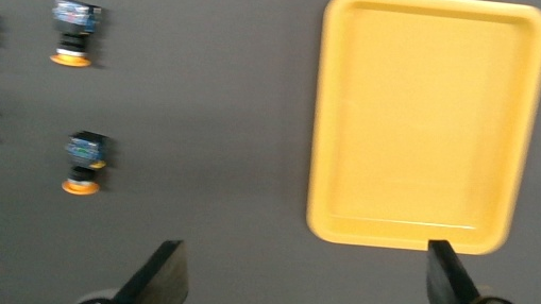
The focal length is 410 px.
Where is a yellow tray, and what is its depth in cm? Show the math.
Position in the image: (429, 118)
Opposite edges: (314, 112), (530, 134)
Apparent size = sqrt((530 - 314)^2 + (134 - 112)^2) = 217 px
Physical size ≈ 27.2 cm
Distance from the camera = focal length * physical size / apparent size = 410 * 27.2 / 217 = 51.4 cm
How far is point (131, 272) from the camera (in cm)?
61.0
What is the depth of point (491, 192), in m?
0.557
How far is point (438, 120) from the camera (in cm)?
53.9
